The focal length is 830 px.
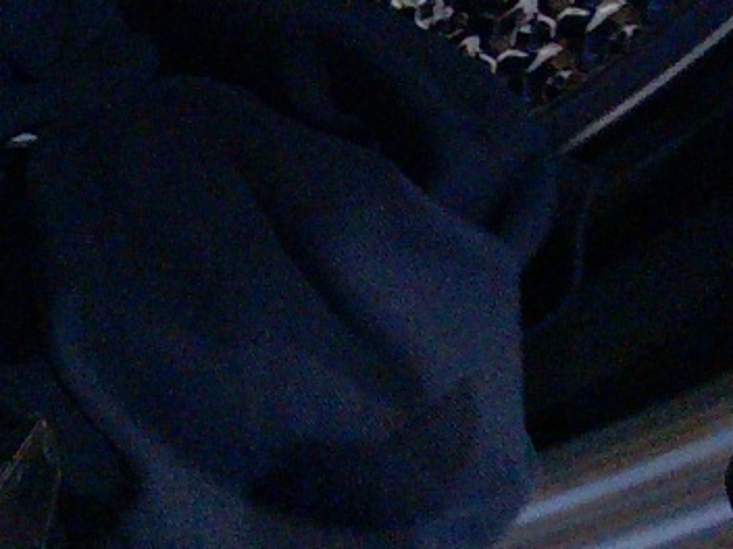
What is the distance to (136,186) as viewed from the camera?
18.6cm

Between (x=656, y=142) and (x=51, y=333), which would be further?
(x=656, y=142)

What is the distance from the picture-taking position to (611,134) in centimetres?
24.6

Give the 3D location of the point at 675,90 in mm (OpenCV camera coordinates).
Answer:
(86, -51, 240)

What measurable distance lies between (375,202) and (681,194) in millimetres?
107

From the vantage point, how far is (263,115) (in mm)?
199

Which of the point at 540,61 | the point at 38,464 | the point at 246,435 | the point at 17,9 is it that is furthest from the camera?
the point at 540,61

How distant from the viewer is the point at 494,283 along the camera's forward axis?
17.8 centimetres

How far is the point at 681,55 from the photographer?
24.0cm

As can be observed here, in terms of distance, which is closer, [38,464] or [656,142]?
[38,464]

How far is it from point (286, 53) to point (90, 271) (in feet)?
0.261

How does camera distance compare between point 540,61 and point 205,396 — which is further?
point 540,61

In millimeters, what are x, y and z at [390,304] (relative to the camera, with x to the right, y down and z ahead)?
(4, 6, 160)

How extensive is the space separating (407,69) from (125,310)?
84 mm

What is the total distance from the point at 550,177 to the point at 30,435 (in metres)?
0.133

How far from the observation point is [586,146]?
24.7cm

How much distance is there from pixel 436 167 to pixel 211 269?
0.173 feet

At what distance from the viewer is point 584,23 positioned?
402 millimetres

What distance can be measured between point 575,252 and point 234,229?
0.092 meters

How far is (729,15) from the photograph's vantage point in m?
0.234

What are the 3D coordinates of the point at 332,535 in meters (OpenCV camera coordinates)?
(-0.007, 0.050, 0.157)

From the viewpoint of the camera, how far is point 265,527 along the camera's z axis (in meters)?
0.154

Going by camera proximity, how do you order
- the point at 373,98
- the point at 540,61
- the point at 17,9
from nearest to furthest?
1. the point at 373,98
2. the point at 17,9
3. the point at 540,61
